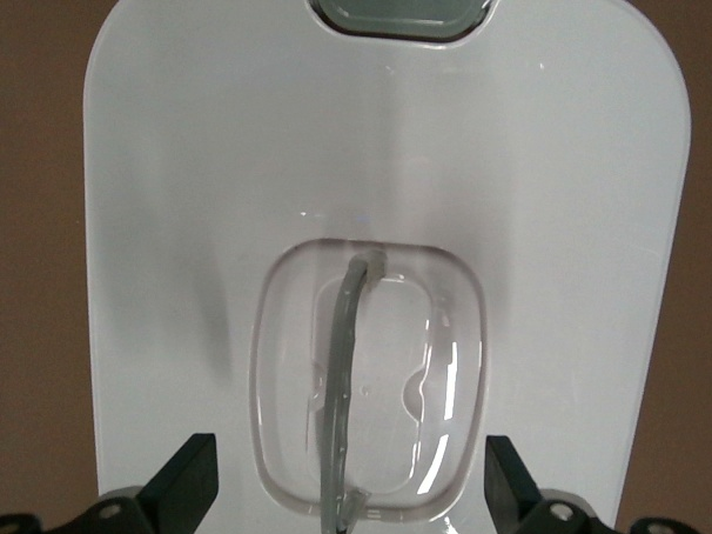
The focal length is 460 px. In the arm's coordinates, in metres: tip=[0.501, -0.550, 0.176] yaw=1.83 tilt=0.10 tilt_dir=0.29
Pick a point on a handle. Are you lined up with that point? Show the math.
Handle: at (367, 269)
Spot straight below the gripper: (355, 416)
Gap right in the image ≈ 0.007 m
Gap up in the image ≈ 0.065 m
Image right, in the arm's axes = (cos(yaw), sin(yaw)) = (cos(1.83), sin(1.83)) = (-0.256, 0.967)
Image up, in the arm's axes = (-sin(yaw), cos(yaw)) = (-0.967, -0.256)
Move = gap right × image right + gap up × image up = 0.007 × (-0.256, 0.967) + 0.065 × (-0.967, -0.256) = (-0.065, -0.010) m
Goal = tip + move = (0.501, -0.550) + (-0.065, -0.010) = (0.436, -0.560) m
Length of the move = √((-0.065)² + (-0.010)²) = 0.066 m
Lined up (within 0.02 m)? 0.066 ≥ 0.02, so no
